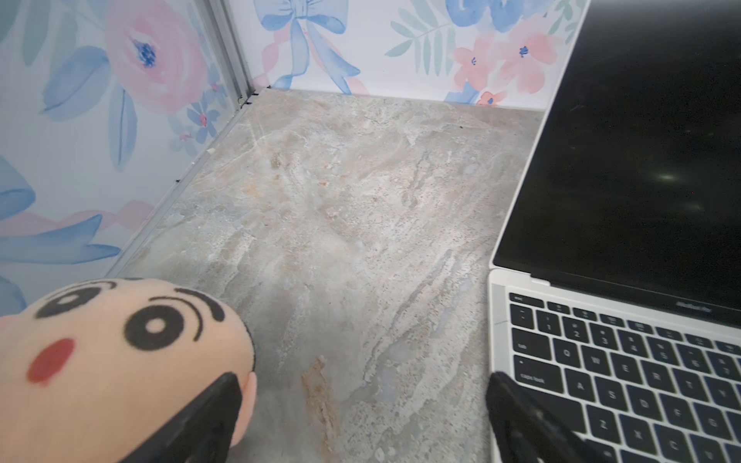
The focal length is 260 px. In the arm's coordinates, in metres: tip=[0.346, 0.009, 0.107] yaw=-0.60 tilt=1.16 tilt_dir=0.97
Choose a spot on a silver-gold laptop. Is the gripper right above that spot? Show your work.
Silver-gold laptop: at (625, 181)
Going straight down, the gripper lands at: (366, 418)
Offset right in the picture ≈ 0.177 m
Offset up in the picture ≈ 0.118 m
Picture right, in the arm's axes = (cos(yaw), sin(yaw)) = (cos(-0.60), sin(-0.60)) = (0.825, -0.565)
Picture up, in the arm's axes = (-sin(yaw), cos(yaw)) = (0.565, 0.825)
Move = offset right × picture right + offset up × picture up = 0.177 × (0.825, -0.565) + 0.118 × (0.565, 0.825) = (0.213, -0.003) m
New position = tip + move = (0.346, 0.009) + (0.213, -0.003) = (0.559, 0.006) m
Length of the move = √(0.213² + (-0.003)²) = 0.213 m
Lined up (within 0.02 m)? 0.213 ≥ 0.02, so no
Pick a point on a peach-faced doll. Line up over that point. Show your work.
Peach-faced doll: at (100, 353)
Going straight down, the gripper lands at: (366, 418)
Offset right in the picture ≈ -0.112 m
Offset up in the picture ≈ 0.012 m
Picture right, in the arm's axes = (cos(yaw), sin(yaw)) = (cos(-0.60), sin(-0.60)) = (0.825, -0.565)
Picture up, in the arm's axes = (-sin(yaw), cos(yaw)) = (0.565, 0.825)
Move = offset right × picture right + offset up × picture up = -0.112 × (0.825, -0.565) + 0.012 × (0.565, 0.825) = (-0.086, 0.073) m
New position = tip + move = (0.346, 0.009) + (-0.086, 0.073) = (0.260, 0.082) m
Length of the move = √((-0.086)² + 0.073²) = 0.113 m
Already lined up (within 0.02 m)? 0.113 ≥ 0.02, so no
